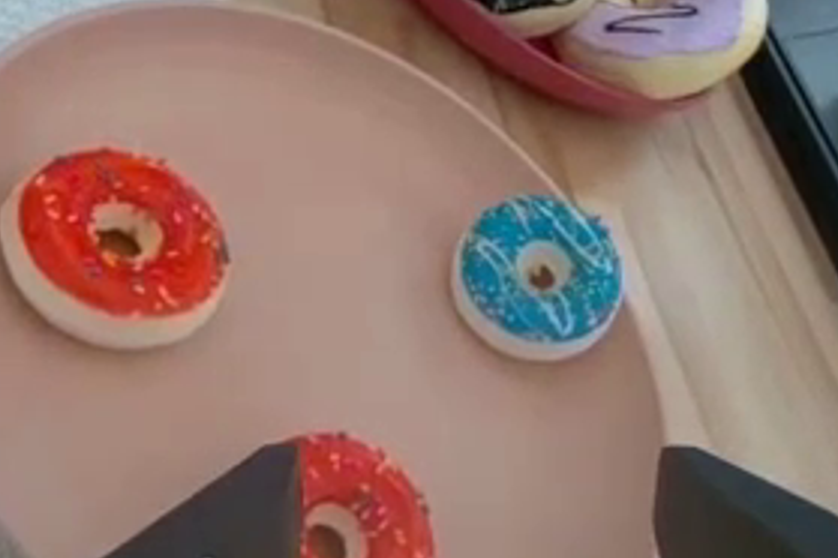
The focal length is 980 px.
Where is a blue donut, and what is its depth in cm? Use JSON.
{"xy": [539, 265], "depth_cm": 27.4}
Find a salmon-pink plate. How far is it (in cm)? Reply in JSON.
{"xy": [343, 163], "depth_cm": 28.2}
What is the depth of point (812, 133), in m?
0.456
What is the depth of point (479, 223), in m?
0.277
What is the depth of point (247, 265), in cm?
24.9
